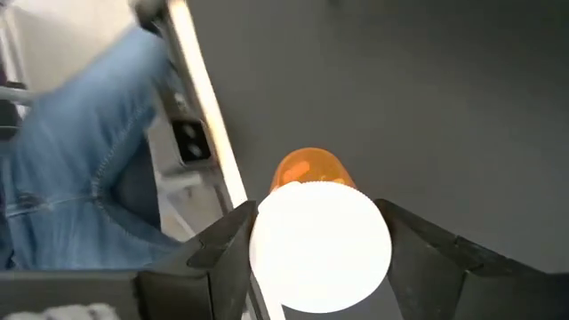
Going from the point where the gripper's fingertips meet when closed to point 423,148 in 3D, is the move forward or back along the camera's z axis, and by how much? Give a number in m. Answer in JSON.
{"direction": "forward", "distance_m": 0.098}

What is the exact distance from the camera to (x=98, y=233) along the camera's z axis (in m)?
0.575

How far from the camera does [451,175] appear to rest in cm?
20.2

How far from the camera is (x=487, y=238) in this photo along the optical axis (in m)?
0.196

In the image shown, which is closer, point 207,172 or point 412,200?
point 412,200

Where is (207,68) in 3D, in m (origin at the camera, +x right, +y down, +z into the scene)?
(-0.073, -0.087, 0.268)

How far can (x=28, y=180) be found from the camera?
566 mm

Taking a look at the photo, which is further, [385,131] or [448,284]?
[385,131]

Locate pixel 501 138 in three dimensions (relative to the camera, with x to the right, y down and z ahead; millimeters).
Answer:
(144, -16, 190)

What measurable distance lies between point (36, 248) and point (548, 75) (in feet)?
2.522

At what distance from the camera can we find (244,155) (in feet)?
0.850

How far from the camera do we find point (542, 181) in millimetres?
183

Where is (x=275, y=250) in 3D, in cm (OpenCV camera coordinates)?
(-0.3, 2.7, 8.9)

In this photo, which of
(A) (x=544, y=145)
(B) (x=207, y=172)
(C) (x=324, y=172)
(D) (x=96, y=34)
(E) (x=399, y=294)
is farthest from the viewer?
(D) (x=96, y=34)

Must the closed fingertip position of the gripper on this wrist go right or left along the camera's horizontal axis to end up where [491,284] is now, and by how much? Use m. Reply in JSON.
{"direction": "right", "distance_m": 0.027}

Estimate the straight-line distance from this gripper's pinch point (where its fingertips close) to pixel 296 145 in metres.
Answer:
0.136

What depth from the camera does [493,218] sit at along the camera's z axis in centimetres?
19.4

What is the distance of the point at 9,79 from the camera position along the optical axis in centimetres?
165.5

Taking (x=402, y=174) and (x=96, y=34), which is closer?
(x=402, y=174)

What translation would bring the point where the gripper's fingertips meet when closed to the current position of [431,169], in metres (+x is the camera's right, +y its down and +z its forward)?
(0.094, -0.013, 0.097)

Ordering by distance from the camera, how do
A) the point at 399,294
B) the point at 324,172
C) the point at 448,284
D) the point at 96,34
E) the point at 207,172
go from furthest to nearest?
the point at 96,34
the point at 207,172
the point at 324,172
the point at 399,294
the point at 448,284

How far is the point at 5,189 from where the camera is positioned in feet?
1.792

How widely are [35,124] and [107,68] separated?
192 millimetres

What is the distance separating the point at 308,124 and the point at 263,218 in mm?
158

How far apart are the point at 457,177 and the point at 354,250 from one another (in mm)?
151

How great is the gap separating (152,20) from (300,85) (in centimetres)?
17.5

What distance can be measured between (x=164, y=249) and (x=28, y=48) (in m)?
1.874
